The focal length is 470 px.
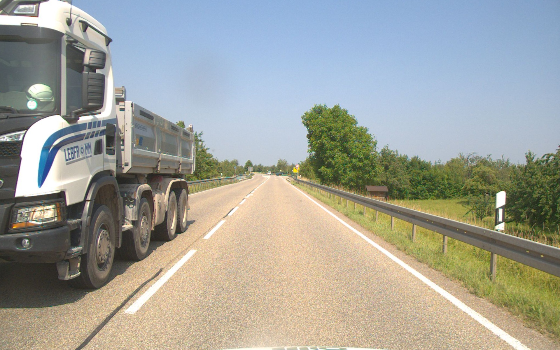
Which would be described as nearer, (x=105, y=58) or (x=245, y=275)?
(x=105, y=58)

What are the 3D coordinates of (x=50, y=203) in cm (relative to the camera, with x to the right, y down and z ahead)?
(-291, 37, 585)

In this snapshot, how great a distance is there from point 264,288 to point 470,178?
75.4 meters

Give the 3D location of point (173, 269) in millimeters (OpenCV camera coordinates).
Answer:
(-1725, 1432, 7304)

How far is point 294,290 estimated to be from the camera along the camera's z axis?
6239mm

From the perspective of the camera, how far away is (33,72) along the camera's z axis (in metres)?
7.61

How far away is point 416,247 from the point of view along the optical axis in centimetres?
926

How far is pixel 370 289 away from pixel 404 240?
4.45m

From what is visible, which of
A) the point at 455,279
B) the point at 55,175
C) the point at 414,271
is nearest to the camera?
the point at 55,175

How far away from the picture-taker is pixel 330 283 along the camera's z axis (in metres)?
6.54

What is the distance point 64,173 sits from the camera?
587 cm

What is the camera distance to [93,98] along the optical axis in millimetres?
7121

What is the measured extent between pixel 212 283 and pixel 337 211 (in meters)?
12.6

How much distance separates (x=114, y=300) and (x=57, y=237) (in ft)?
3.79

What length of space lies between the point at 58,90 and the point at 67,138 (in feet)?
6.79

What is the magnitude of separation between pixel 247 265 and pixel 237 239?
3017 mm

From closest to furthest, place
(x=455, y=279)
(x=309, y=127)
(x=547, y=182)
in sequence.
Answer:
(x=455, y=279) < (x=547, y=182) < (x=309, y=127)

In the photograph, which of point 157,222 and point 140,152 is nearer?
point 140,152

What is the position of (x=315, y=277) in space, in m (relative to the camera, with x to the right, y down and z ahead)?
(0.45, 1.48, 6.96)

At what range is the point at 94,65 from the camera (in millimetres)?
6321

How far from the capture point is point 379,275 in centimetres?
717

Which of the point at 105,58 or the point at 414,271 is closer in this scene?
the point at 105,58

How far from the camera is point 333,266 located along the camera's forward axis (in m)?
7.76
